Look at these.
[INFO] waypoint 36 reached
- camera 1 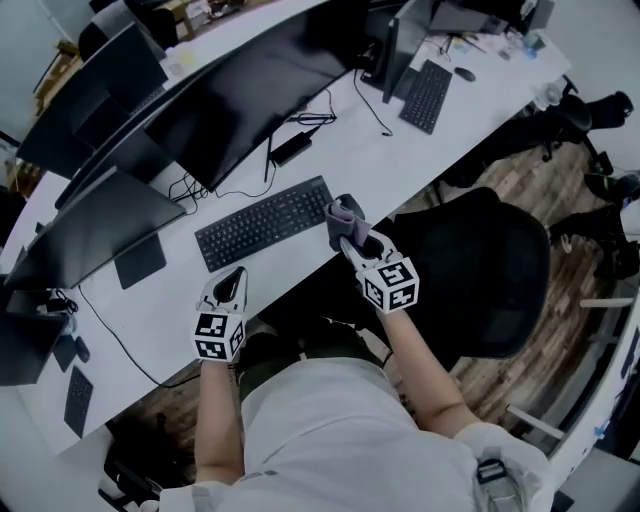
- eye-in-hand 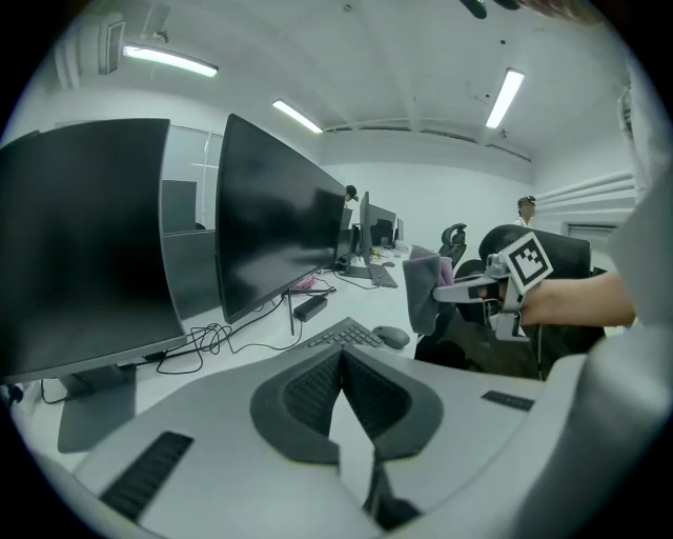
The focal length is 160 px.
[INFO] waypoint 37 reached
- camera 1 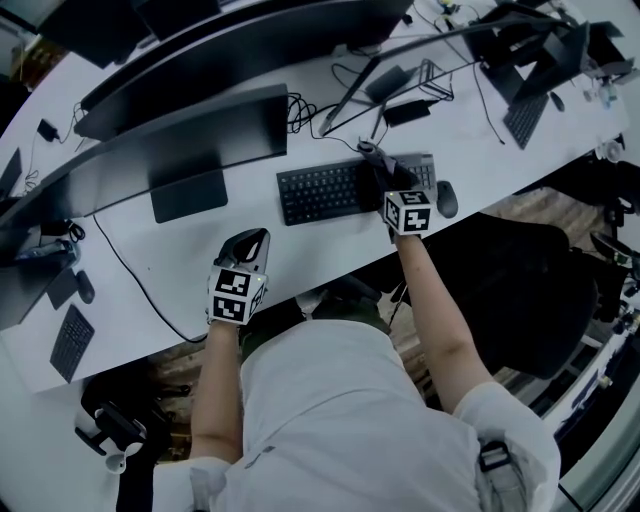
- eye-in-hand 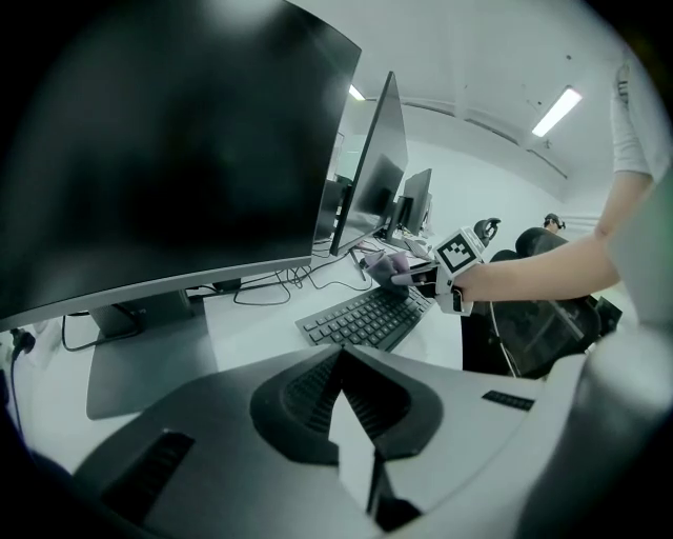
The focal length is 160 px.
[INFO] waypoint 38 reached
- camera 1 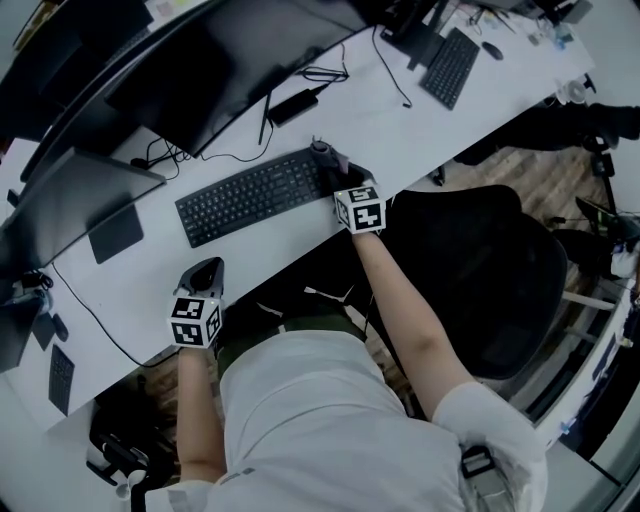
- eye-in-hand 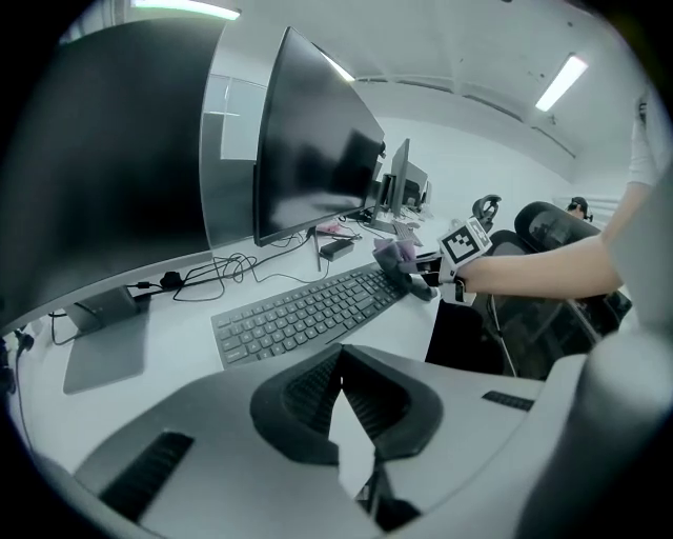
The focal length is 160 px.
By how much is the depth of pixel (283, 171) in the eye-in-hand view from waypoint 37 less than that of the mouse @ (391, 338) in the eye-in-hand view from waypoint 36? 0.247 meters
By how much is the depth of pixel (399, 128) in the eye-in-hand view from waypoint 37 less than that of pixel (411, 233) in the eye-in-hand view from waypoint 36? 2.736 meters
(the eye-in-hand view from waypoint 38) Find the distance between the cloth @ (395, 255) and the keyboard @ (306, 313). 0.244 meters
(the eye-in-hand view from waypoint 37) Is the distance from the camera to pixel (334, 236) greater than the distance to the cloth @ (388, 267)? no
